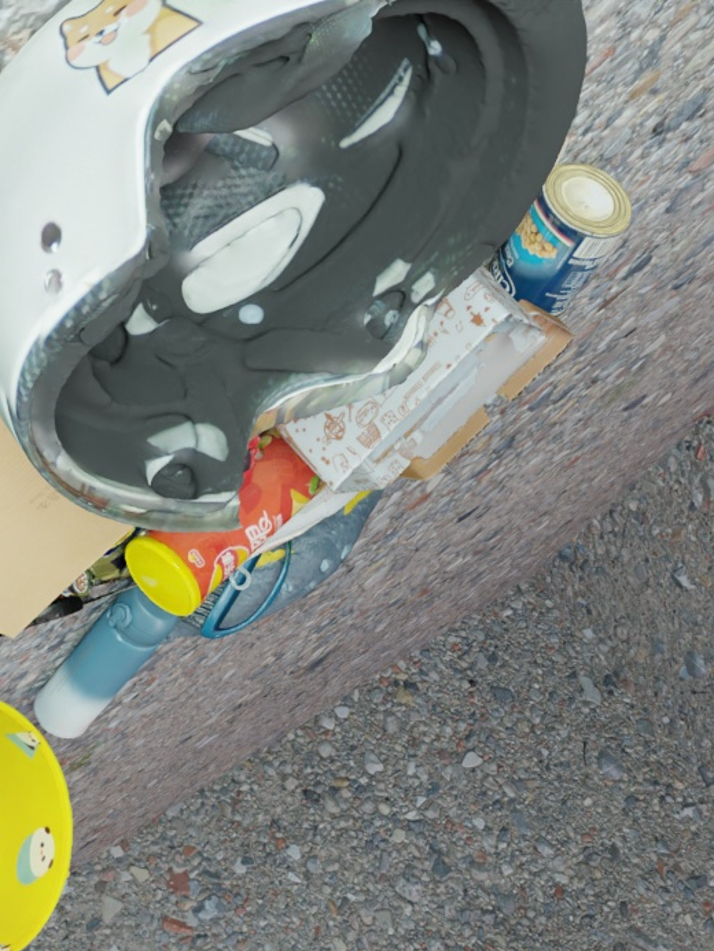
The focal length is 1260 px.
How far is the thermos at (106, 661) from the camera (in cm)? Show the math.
Edge pixels: (153, 603), (45, 731)
Physical size parallel to the image plane ≈ 16.6 cm
Size in the image = √((153 - 45)² + (731 - 603)²) = 167 px
Distance = focal length · physical size / size in the image = 1260 · 16.6 / 167 = 125.2 cm
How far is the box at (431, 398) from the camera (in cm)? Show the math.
Edge pixels: (318, 478), (532, 306)
Physical size parallel to the image plane ≈ 20.8 cm
Size in the image = √((532 - 318)² + (478 - 306)²) = 275 px
Distance = focal length · physical size / size in the image = 1260 · 20.8 / 275 = 95.3 cm
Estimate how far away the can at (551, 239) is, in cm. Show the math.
Edge pixels: (606, 173), (521, 301)
Physical size parallel to the image plane ≈ 12.3 cm
Size in the image = √((606 - 521)² + (301 - 173)²) = 154 px
Distance = focal length · physical size / size in the image = 1260 · 12.3 / 154 = 100.6 cm
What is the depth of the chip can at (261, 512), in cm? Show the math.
Edge pixels: (142, 592), (294, 450)
Physical size parallel to the image plane ≈ 16.6 cm
Size in the image = √((294 - 142)² + (592 - 450)²) = 208 px
Distance = focal length · physical size / size in the image = 1260 · 16.6 / 208 = 100.6 cm
